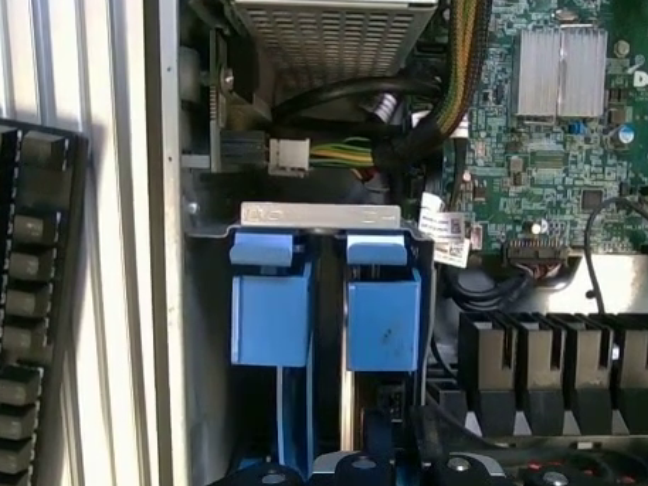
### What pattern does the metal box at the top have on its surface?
It has a grid of many small holes, like a mesh.

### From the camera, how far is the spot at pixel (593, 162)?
28.7 cm

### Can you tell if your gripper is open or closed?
No, not enough of the gripper is clearly in view to tell whether it is open or closed.

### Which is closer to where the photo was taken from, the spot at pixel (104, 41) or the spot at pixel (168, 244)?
the spot at pixel (168, 244)

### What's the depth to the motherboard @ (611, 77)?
28.1 cm

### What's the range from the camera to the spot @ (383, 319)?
15.9 cm

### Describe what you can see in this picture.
It's a view down into an open computer case with two blue plastic holders, a green circuit board, bundled cables and a row of black parts, with part of a black keyboard on the left.

